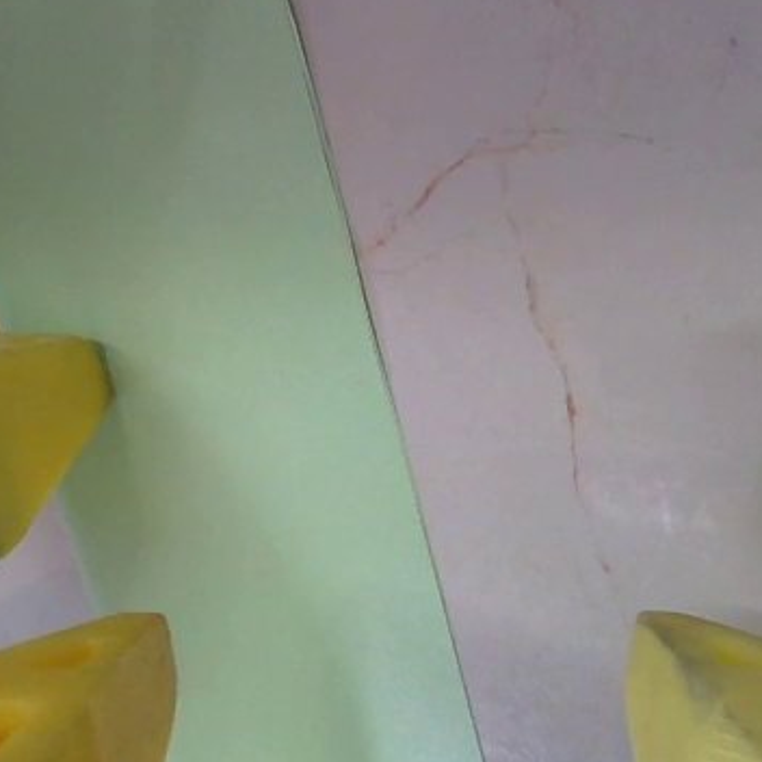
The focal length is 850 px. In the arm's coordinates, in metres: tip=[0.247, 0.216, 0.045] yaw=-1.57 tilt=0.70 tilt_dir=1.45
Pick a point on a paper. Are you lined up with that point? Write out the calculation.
Paper: pixel (200, 440)
Going straight down, the gripper lands at: (560, 523)
Error right in the image ≈ -0.081 m
Error up in the image ≈ -0.015 m, after correcting for the viewing angle (in raw pixels, the point is above the landing spot)
Image right, in the arm's axes = (cos(yaw), sin(yaw)) = (cos(-1.57), sin(-1.57)) = (0.001, -1.000)
Image up, in the arm's axes = (-sin(yaw), cos(yaw)) = (1.000, 0.001)
Move = error right · image right + error up · image up = -0.081 · (0.001, -1.000) + (-0.015) · (1.000, 0.001) = (-0.015, 0.081) m
Target = tip + move = (0.247, 0.216) + (-0.015, 0.081) = (0.232, 0.297) m
Distance to move = √((-0.015)² + 0.081²) = 0.082 m
Lined up (within 0.02 m)? 0.082 ≥ 0.02, so no
